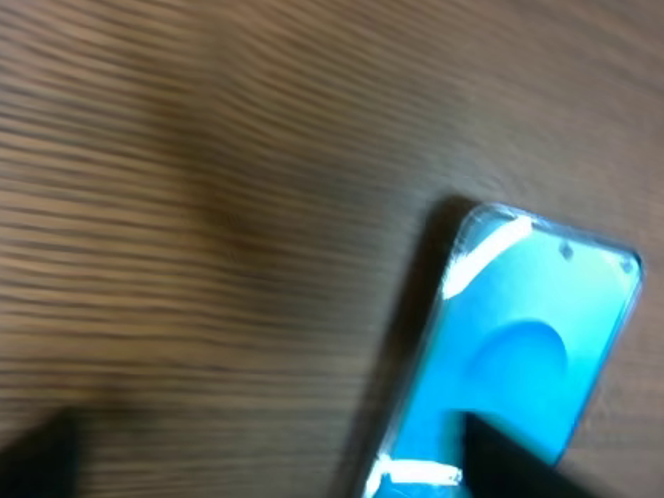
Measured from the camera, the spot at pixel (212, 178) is 9.9 cm away.
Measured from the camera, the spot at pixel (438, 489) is 14.4 cm away.
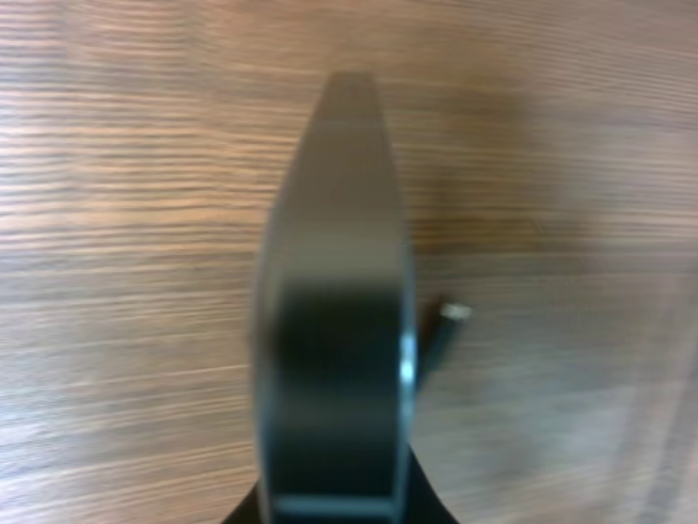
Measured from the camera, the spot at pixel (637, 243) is 22.8 cm away.
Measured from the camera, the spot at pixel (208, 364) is 17.7 cm away.
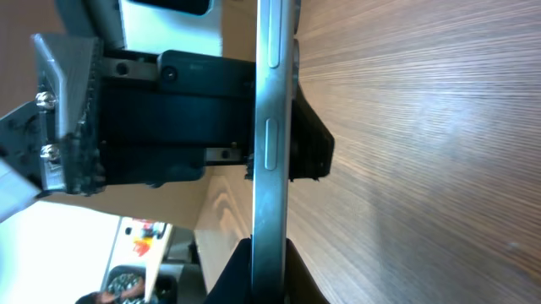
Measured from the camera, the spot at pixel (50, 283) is 200.1 cm away.
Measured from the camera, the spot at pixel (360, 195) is 29.2 cm away.
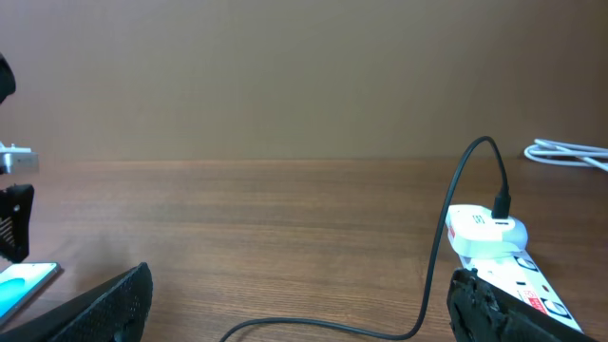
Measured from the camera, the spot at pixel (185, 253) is 39.7 cm away.
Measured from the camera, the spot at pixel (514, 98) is 53.1 cm away.
